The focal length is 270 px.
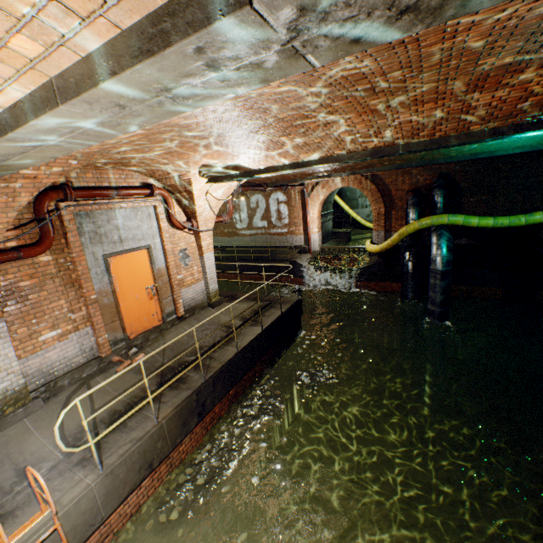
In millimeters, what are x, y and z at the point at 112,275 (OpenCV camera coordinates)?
(-3683, 88, 6285)

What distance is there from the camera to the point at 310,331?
16125 mm

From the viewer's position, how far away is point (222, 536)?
6.73 m

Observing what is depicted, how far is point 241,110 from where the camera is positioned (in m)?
3.20

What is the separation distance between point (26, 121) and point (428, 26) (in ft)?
7.22

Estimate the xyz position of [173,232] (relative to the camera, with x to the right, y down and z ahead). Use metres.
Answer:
(-2.83, -1.14, 7.85)

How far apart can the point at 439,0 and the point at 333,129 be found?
3.74 meters

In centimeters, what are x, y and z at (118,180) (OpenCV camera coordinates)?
(-361, -215, 640)

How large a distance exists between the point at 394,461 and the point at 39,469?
991cm

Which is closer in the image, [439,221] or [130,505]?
[130,505]

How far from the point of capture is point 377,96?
10.8 ft

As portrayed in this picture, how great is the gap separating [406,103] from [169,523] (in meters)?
8.21

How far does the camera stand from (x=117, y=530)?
4332 mm

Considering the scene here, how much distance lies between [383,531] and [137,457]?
7.15 m

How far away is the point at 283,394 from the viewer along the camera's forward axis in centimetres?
945

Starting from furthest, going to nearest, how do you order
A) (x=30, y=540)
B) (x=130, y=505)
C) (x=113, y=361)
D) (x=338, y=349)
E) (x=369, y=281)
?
(x=338, y=349), (x=369, y=281), (x=113, y=361), (x=130, y=505), (x=30, y=540)

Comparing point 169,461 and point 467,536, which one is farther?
point 467,536

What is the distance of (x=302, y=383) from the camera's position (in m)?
10.9

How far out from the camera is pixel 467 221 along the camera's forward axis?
1012 centimetres

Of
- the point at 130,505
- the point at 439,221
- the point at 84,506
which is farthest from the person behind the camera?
the point at 439,221

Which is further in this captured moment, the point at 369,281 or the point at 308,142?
the point at 369,281

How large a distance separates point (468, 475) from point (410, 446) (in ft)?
5.66

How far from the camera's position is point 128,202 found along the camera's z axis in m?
6.41
